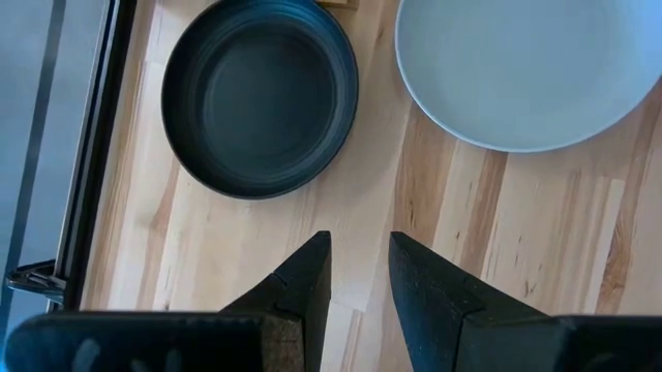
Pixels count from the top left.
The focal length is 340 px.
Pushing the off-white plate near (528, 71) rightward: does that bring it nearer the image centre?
no
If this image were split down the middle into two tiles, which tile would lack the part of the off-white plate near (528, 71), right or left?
left
